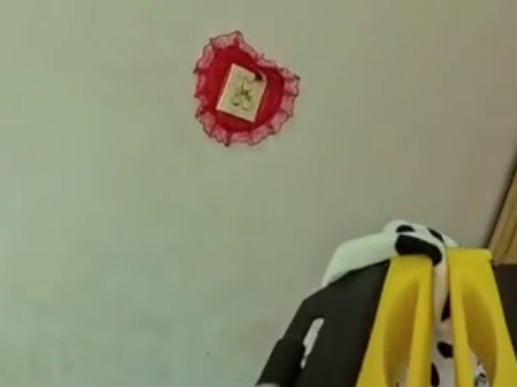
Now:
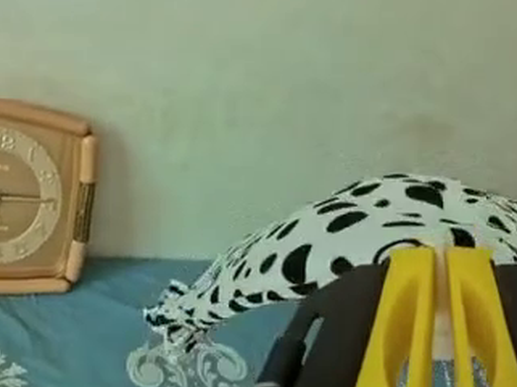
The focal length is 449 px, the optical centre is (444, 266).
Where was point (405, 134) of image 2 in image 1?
[242, 346]
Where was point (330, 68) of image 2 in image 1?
[155, 300]
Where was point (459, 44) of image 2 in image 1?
[283, 246]
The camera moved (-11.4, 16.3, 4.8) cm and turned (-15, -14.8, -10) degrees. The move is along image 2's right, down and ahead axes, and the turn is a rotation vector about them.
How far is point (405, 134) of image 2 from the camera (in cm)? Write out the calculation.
Same point in image 1: (242, 346)
Lens distortion: too large to triangulate
Depth by eye ≈ 107.1 cm
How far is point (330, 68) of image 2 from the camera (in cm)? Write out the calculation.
Same point in image 1: (155, 300)
Lens distortion: too large to triangulate
Depth by eye ≈ 84.7 cm
